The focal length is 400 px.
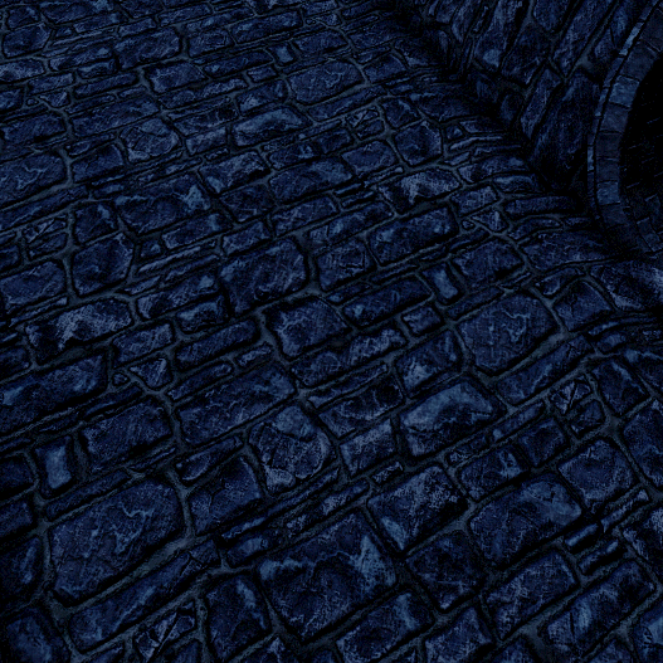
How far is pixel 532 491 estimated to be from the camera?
10.5ft

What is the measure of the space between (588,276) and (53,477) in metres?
4.85

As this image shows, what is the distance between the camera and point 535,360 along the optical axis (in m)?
3.59

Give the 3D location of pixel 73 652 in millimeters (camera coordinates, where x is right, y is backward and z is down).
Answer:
(-1638, -2540, 2020)

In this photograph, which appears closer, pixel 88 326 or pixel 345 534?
pixel 345 534

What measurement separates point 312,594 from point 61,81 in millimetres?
5734

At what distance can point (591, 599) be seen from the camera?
2.98 m

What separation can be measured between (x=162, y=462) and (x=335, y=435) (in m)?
1.32

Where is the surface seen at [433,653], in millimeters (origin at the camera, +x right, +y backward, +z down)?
(643, -2761, 2069)

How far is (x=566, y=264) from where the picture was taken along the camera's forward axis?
398 cm

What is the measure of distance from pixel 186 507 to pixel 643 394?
3767mm

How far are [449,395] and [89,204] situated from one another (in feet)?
12.4

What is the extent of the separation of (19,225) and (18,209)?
20cm

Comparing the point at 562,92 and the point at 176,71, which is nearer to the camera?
the point at 562,92

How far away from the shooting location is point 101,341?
10.7ft

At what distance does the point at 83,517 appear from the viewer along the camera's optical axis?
2.80 metres

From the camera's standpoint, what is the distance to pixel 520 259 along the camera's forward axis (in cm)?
396

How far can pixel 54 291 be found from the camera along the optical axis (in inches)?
133

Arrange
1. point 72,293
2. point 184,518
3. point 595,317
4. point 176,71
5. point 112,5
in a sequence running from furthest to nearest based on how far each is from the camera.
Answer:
point 112,5
point 176,71
point 595,317
point 72,293
point 184,518

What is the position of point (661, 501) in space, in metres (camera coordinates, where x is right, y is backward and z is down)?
(2.45, -3.27, 1.26)

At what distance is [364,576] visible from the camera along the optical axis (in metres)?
2.87

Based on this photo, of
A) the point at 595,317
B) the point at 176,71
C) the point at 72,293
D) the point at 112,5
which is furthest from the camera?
the point at 112,5

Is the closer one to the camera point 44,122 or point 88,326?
point 88,326
